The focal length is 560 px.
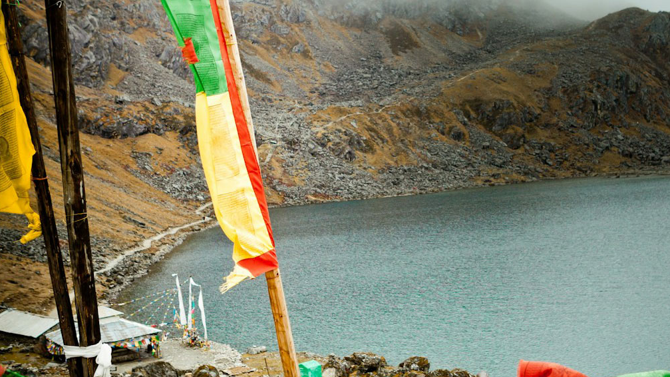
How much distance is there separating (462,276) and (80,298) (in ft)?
125

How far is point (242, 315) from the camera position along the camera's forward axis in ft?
126

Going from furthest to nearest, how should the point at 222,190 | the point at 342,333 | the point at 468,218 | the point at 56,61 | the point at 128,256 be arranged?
the point at 468,218 → the point at 128,256 → the point at 342,333 → the point at 56,61 → the point at 222,190

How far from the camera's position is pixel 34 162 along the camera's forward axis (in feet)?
26.0

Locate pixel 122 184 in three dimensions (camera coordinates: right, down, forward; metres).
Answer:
(-28.69, -0.72, 87.01)

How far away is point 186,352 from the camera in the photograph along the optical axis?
1131 inches

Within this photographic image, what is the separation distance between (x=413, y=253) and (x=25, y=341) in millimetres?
35606

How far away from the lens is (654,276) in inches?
1457

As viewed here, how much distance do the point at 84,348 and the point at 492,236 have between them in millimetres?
57665

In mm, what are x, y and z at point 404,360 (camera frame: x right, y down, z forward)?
(3415, 7989, 26609)

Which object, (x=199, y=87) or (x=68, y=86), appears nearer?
(x=199, y=87)

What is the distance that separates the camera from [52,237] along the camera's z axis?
8.39 meters

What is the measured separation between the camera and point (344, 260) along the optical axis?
55.0 metres

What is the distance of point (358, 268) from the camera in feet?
165

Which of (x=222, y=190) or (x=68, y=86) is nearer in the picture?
(x=222, y=190)

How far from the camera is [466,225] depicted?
233ft

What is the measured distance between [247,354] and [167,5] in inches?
980

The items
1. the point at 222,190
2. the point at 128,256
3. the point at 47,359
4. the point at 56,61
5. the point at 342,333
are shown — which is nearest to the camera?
the point at 222,190

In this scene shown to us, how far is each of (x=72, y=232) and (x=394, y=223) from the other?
7075 centimetres

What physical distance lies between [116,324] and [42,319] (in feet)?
9.85

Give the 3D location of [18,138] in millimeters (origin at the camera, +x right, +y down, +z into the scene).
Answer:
(-3341, -562, 6949)

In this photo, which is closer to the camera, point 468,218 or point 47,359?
point 47,359

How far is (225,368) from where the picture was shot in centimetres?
2563
